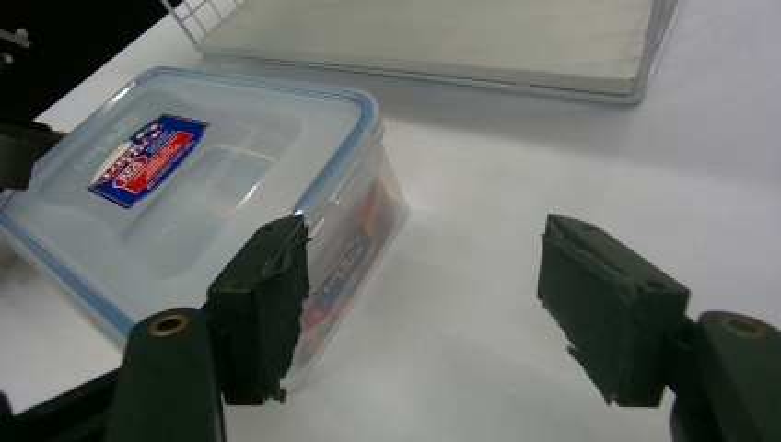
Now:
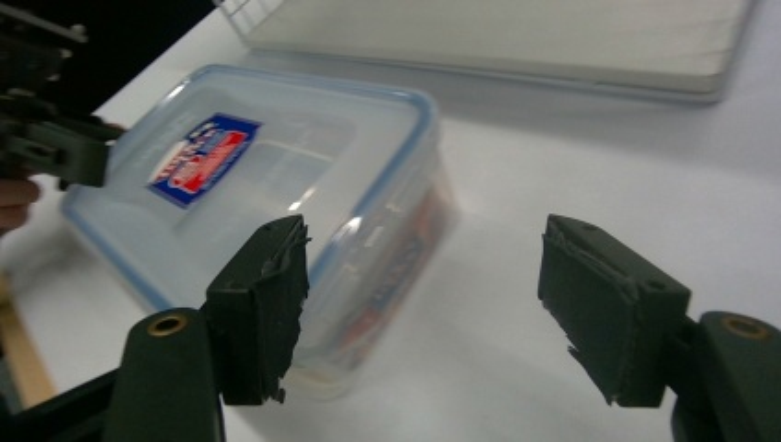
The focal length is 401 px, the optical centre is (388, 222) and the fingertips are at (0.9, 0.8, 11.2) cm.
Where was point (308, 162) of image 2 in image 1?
[252, 162]
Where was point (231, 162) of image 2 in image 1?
[175, 163]
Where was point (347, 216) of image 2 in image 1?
[290, 211]
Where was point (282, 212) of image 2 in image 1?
[227, 210]
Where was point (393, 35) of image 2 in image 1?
[343, 41]
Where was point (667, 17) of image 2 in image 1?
[594, 27]
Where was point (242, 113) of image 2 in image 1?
[189, 114]
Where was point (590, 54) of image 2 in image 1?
[525, 59]
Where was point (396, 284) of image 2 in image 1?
[345, 277]
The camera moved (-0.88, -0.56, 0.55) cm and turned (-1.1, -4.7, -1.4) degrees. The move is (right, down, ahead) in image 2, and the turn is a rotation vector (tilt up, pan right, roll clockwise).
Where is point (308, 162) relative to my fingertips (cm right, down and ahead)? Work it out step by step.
Match in image 1: (252, 162)
Lens distortion: small
Corrected for the turn = (252, 162) rotated by (1.1, 4.7, 1.4) degrees = (289, 153)
Shift in x = 289 - 308 = -19 px
Pixels from centre = 289 - 388 = -99 px
Depth = (focal length * move right - pixels from centre * move ahead) / shift = (401 * (-0.88) - (-99) * 0.55) / (-19) = (-352.88 - (-54.45)) / (-19) = -298.43 / (-19) = 15.7 cm
Right of the camera = (x - centre x) * depth / focal length = (308 - 388) * 15.7 / 401 = -3.1 cm
Down from the camera = (y - centre y) * depth / focal length = (162 - 222) * 15.7 / 401 = -2.3 cm
From the fingertips = (right, down, depth) - fingertips = (-3.1, -2.3, 15.7) - (0.9, 0.8, 11.2) = (-4.0, -3.1, 4.5) cm
Between the fingers? no
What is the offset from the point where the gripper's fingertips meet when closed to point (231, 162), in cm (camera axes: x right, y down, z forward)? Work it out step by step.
Match in image 1: (175, 163)
Lens distortion: small
Corrected for the turn = (175, 163) rotated by (1.1, 4.7, 1.4) degrees = (216, 153)
Shift in x = 216 - 231 = -15 px
Pixels from centre = 216 - 388 = -172 px
Depth = (focal length * move right - pixels from centre * move ahead) / shift = (401 * (-0.88) - (-172) * 0.55) / (-15) = (-352.88 - (-94.6)) / (-15) = -258.28 / (-15) = 17.2 cm
Right of the camera = (x - centre x) * depth / focal length = (231 - 388) * 17.2 / 401 = -6.7 cm
Down from the camera = (y - centre y) * depth / focal length = (162 - 222) * 17.2 / 401 = -2.6 cm
From the fingertips = (right, down, depth) - fingertips = (-6.7, -2.6, 17.2) - (0.9, 0.8, 11.2) = (-7.6, -3.4, 6.0) cm
Between the fingers? no
